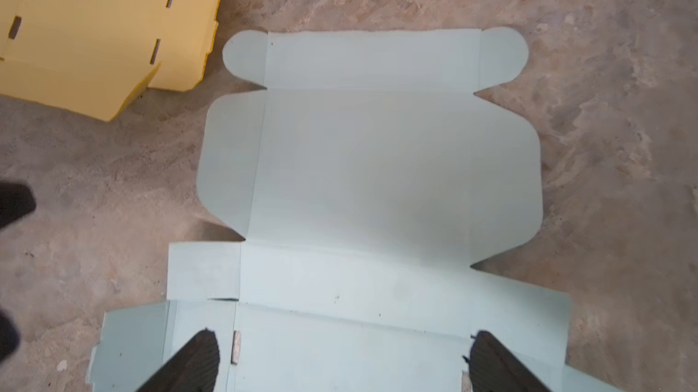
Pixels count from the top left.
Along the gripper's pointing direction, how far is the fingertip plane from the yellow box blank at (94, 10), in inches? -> Looks like 9 inches.
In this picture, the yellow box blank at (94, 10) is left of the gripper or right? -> I'm going with left.
